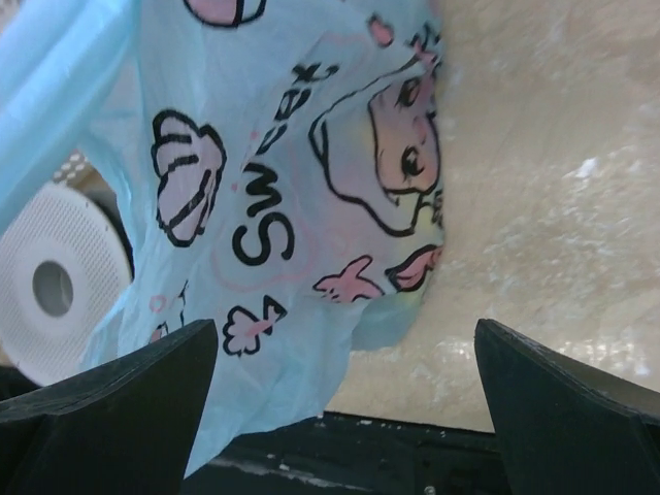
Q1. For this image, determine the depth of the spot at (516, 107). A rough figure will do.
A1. The depth of the spot at (516, 107) is 324 mm.

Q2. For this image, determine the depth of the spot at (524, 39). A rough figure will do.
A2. The depth of the spot at (524, 39) is 317 mm.

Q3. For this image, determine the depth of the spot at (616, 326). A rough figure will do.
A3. The depth of the spot at (616, 326) is 310 mm.

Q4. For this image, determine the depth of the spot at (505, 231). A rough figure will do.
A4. The depth of the spot at (505, 231) is 333 mm.

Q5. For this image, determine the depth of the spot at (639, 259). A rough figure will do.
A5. The depth of the spot at (639, 259) is 301 mm.

